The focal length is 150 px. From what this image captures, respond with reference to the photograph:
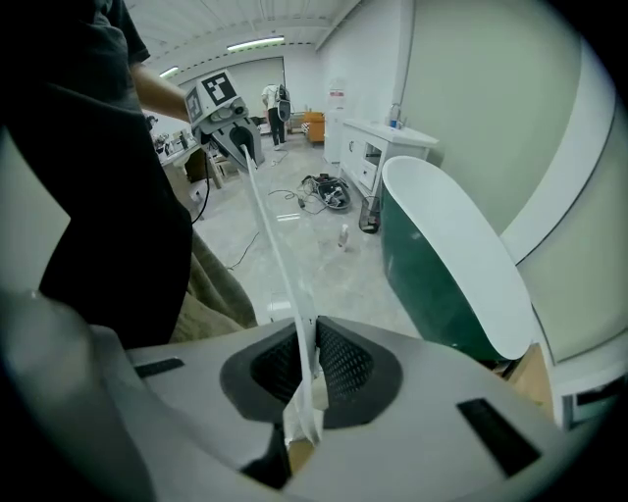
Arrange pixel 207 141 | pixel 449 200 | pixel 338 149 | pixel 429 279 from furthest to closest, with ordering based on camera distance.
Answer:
pixel 338 149 > pixel 449 200 > pixel 429 279 > pixel 207 141

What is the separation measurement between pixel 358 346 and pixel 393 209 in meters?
0.768

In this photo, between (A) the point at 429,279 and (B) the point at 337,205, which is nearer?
(A) the point at 429,279

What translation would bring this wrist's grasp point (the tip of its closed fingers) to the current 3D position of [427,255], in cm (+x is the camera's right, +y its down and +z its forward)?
(50.3, -0.2, 46.7)

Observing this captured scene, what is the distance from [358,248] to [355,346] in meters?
1.222

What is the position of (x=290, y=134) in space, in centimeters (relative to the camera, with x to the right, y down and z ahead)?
(-76.9, -336.0, 394.5)

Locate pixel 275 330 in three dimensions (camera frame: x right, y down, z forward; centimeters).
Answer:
(-2.5, 5.4, 8.3)

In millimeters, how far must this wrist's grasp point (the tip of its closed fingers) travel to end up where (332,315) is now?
907

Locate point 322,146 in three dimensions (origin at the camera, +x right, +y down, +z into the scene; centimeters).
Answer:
(14.3, -220.1, 301.0)

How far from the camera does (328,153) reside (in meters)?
2.330

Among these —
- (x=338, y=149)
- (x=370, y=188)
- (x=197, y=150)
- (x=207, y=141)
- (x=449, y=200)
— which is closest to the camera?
(x=207, y=141)

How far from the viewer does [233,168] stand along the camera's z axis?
7.346ft

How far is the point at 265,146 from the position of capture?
3.201m

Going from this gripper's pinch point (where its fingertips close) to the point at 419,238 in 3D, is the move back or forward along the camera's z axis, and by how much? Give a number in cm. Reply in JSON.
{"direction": "forward", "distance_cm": 48.7}

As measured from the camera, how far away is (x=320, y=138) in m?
2.864

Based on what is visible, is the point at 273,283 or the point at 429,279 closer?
the point at 429,279

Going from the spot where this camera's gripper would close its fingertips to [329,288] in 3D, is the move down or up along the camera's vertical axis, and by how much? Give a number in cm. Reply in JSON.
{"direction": "down", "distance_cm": 26.3}

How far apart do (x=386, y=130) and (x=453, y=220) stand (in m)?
0.866

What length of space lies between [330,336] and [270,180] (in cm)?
225.8

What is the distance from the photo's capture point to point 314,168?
2.264 metres

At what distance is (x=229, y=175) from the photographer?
2248 mm

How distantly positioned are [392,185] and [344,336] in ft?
3.106

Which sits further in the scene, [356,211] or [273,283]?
[356,211]

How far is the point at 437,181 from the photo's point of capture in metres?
0.874

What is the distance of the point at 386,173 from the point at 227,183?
7.534ft

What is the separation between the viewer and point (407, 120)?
3.953 feet

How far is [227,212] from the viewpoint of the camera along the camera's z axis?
63.20 inches
